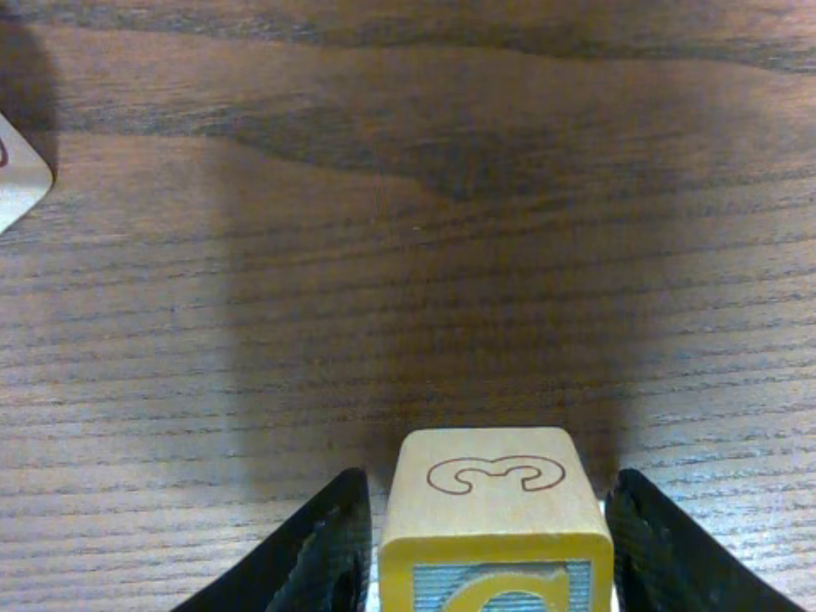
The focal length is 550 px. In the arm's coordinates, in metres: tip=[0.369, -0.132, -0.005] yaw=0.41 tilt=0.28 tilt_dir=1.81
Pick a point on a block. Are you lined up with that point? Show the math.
Block: at (498, 544)
Going straight down, the gripper lands at: (479, 501)
Gap right in the picture ~ 0.001 m
Gap up in the picture ~ 0.009 m (measured parallel to the ground, though from here the point appears below the landing spot)
Picture right, in the arm's axes = (cos(yaw), sin(yaw)) = (cos(0.41), sin(0.41)) = (0.917, 0.399)
Picture up, in the arm's axes = (-sin(yaw), cos(yaw)) = (-0.399, 0.917)
Move = gap right * picture right + gap up * picture up = 0.001 * (0.917, 0.399) + 0.009 * (-0.399, 0.917) = (-0.003, 0.009) m
Target = tip + move = (0.369, -0.132) + (-0.003, 0.009) = (0.366, -0.123) m
Distance to move = sqrt((-0.003)**2 + 0.009**2) = 0.009 m
Lined up (within 0.02 m)? 0.009 < 0.02, so yes
